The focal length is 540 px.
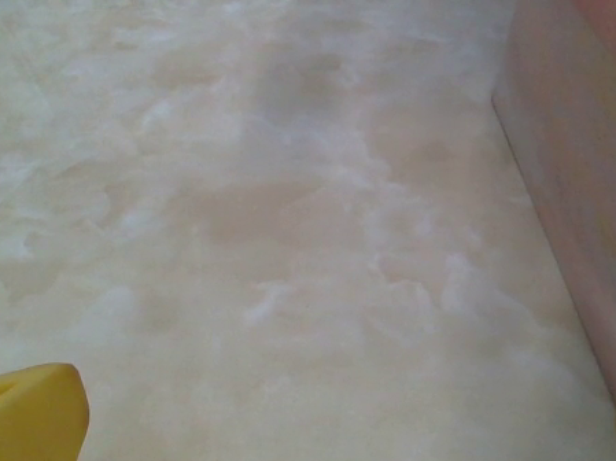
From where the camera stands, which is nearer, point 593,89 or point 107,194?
point 593,89

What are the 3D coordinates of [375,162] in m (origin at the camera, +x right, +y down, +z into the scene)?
(0.026, -0.026, 0.207)

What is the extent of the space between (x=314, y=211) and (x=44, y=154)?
0.371 feet

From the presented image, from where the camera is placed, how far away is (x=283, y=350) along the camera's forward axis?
0.16 metres

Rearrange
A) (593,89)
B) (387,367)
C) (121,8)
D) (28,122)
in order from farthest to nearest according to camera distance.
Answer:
1. (121,8)
2. (28,122)
3. (387,367)
4. (593,89)

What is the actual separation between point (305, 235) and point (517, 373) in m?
0.08

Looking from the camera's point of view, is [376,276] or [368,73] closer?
[376,276]

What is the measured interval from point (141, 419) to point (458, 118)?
6.30 inches

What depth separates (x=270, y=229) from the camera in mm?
191

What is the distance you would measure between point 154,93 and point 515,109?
15.3cm

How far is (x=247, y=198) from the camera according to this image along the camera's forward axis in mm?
200

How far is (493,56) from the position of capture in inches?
9.60

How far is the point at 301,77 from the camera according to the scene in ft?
0.79

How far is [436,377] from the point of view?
15.5cm

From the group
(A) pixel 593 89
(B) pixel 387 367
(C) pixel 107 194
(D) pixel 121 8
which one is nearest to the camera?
(A) pixel 593 89

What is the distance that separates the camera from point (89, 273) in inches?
7.25

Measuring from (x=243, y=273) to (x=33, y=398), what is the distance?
0.10 meters

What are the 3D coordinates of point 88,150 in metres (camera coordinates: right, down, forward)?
(-0.087, -0.032, 0.220)

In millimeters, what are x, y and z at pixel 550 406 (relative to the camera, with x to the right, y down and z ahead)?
(67, 49, 148)

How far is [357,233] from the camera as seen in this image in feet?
0.61

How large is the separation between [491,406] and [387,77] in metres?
0.15

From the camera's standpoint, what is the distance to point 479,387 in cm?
15.2

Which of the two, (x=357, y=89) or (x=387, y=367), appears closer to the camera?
(x=387, y=367)
